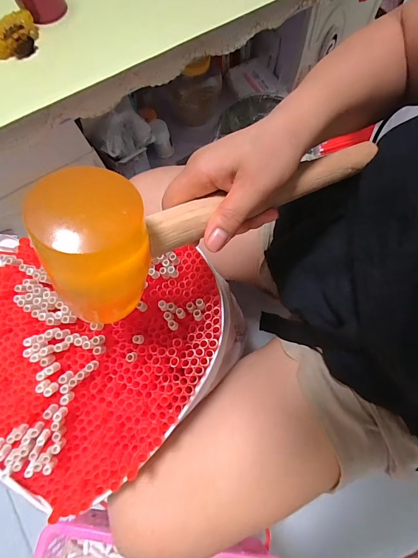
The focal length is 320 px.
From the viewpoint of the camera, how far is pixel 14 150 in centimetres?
49.4

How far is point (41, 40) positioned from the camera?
47.3 cm

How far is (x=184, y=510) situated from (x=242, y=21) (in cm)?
66.6

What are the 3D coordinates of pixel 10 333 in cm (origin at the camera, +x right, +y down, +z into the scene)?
(-19.9, 4.8, 36.2)

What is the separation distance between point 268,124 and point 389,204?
0.426 ft

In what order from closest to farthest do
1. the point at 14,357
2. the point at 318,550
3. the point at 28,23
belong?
the point at 14,357
the point at 28,23
the point at 318,550

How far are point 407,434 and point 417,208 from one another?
10.59 inches

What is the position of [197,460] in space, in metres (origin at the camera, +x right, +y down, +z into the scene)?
(-0.007, 0.178, 0.366)

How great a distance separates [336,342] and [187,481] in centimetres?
20.5

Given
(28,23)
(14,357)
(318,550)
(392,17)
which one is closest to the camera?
(392,17)

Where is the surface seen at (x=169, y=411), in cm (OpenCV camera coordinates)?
(-3.4, 12.2, 34.2)

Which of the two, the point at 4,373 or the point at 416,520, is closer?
the point at 4,373

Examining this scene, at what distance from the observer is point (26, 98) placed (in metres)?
0.481

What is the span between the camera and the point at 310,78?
26.7cm

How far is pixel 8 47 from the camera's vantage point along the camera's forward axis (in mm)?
449

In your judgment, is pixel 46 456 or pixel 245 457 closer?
pixel 46 456

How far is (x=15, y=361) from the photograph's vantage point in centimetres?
35.4

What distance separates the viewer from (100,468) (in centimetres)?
32.8

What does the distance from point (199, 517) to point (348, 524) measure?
597mm

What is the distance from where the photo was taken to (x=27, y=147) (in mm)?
501

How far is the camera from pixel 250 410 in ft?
1.280

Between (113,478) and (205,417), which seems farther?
(205,417)

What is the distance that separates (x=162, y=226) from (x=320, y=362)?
281mm
